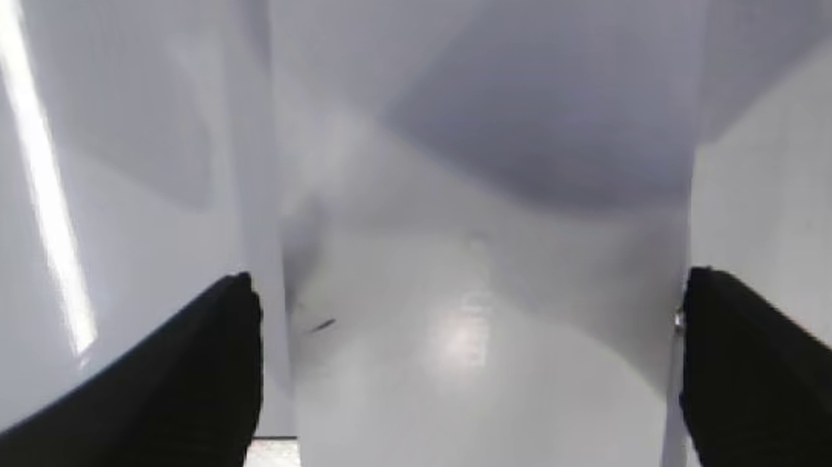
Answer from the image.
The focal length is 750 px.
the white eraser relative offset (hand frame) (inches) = right: 0.1; up: 0.8; back: 0.0
